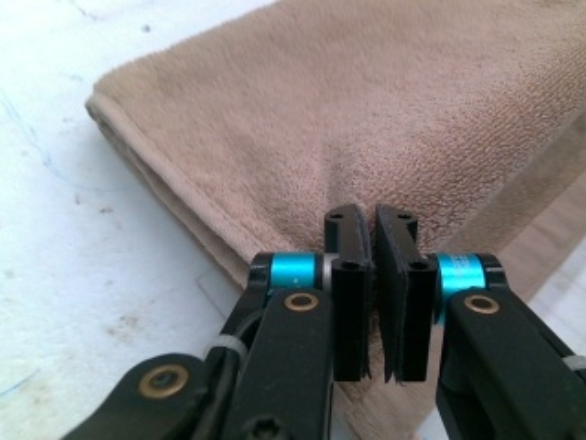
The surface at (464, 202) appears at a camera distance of 14.0 centimetres.
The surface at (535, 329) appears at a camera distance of 6.0 centimetres.
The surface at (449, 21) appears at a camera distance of 21.4 centimetres.
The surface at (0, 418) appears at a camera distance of 13.2 centimetres.
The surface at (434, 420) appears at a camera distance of 12.9 centimetres.
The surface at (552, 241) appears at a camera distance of 17.0 centimetres.
